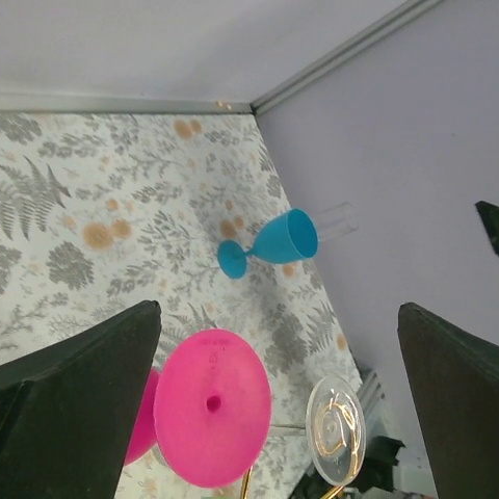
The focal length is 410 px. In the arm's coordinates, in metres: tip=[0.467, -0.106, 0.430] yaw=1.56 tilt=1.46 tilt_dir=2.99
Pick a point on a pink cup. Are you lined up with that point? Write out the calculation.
Pink cup: pixel (213, 402)
Going straight down, the gripper lands: left of the picture
Error right in the picture ≈ 0.042 m
Error up in the picture ≈ -0.022 m
Picture right, in the arm's axes = (cos(yaw), sin(yaw)) = (cos(1.56), sin(1.56)) = (0.011, 1.000)
Picture up, in the arm's axes = (-sin(yaw), cos(yaw)) = (-1.000, 0.011)
Move = error right * picture right + error up * picture up = 0.042 * (0.011, 1.000) + (-0.022) * (-1.000, 0.011) = (0.022, 0.042) m
New position = tip + move = (0.467, -0.106) + (0.022, 0.042) = (0.489, -0.064) m
Distance to move = sqrt(0.022^2 + 0.042^2) = 0.047 m
Lined up (within 0.02 m)? 0.047 >= 0.02, so no
